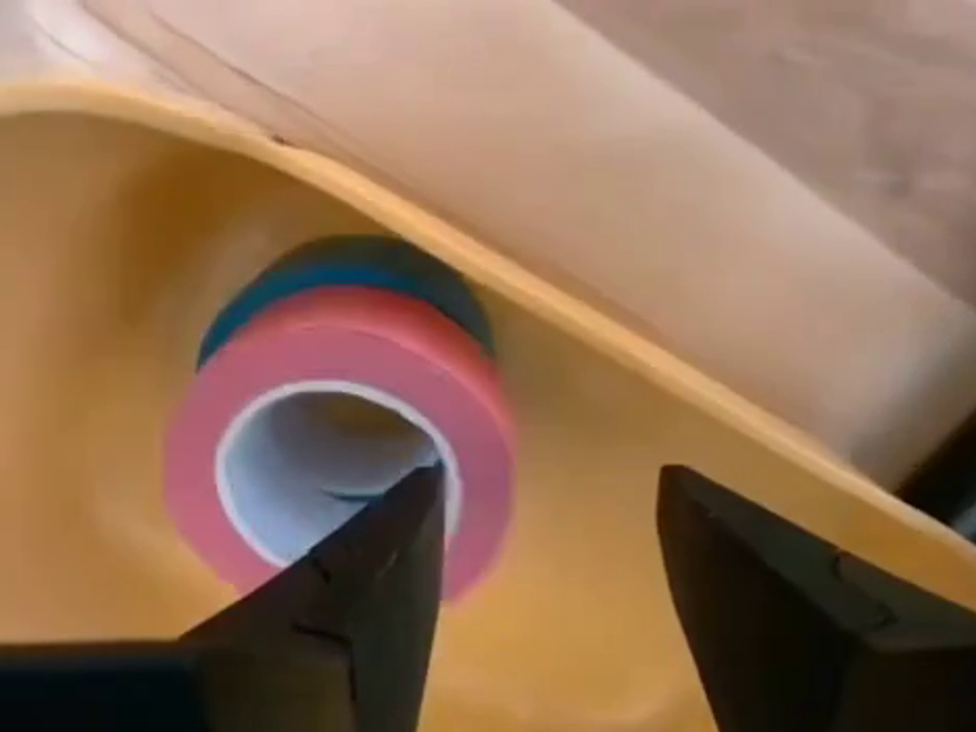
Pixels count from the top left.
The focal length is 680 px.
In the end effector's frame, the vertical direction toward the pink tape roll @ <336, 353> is up.
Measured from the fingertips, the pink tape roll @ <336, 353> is 4.3cm away.
